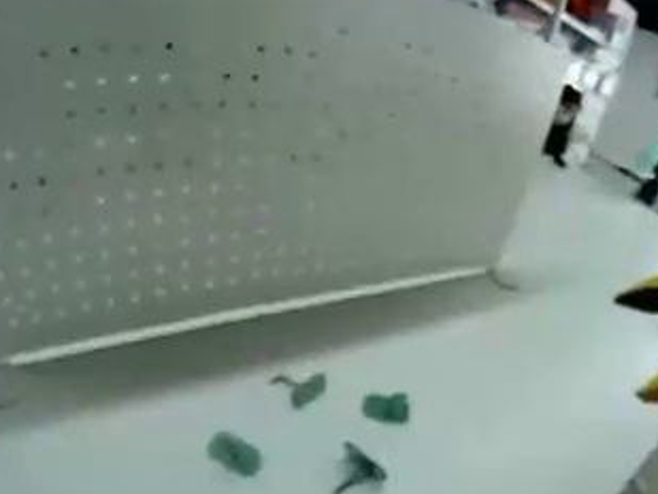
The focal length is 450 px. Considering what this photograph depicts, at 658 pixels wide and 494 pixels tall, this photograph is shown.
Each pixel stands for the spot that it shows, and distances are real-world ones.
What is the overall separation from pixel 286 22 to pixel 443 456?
405 millimetres

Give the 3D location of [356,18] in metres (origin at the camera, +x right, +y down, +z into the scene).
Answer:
(0.021, -0.218, 0.390)

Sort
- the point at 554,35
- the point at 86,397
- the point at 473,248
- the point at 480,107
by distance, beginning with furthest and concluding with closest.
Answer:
1. the point at 554,35
2. the point at 473,248
3. the point at 480,107
4. the point at 86,397

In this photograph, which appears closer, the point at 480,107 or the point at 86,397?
the point at 86,397

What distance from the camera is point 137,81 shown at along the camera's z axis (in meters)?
0.325

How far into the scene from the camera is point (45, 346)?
378 mm

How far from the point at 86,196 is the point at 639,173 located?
236.9 centimetres

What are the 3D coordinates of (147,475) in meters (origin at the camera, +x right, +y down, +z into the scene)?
(-0.144, 0.168, 0.296)

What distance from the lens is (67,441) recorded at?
305mm

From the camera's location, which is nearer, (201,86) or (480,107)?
(201,86)

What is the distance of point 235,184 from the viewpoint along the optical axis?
16.44 inches

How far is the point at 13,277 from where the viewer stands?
1.099 ft

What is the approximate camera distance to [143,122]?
1.129ft

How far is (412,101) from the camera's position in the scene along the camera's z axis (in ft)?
1.538

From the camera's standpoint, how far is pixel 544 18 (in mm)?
3271

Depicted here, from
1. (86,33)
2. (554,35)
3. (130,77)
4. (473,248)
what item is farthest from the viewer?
(554,35)

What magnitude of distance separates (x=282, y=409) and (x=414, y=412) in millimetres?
126

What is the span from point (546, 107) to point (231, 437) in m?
0.587

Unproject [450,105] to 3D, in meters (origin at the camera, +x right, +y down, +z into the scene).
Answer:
(0.136, -0.169, 0.498)

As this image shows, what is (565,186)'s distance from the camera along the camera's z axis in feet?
4.852

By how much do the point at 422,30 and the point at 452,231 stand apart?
0.285m

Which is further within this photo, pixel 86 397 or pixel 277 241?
pixel 277 241

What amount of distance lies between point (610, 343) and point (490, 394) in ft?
0.935
